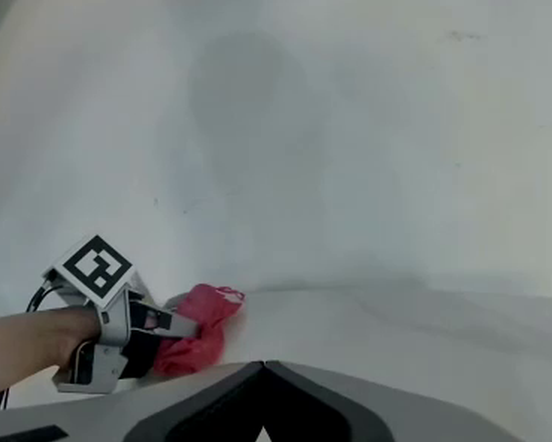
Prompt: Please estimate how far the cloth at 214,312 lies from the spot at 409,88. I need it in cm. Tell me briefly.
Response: Estimated: 41 cm.

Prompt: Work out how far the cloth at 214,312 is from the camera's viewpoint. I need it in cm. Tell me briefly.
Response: 30 cm, roughly.

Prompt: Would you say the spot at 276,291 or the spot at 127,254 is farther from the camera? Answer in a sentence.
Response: The spot at 127,254 is the farther one.

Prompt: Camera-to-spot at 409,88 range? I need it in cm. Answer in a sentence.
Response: I'd say 27 cm.

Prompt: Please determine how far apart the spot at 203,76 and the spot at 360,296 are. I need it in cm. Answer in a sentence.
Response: It comes to 40 cm.

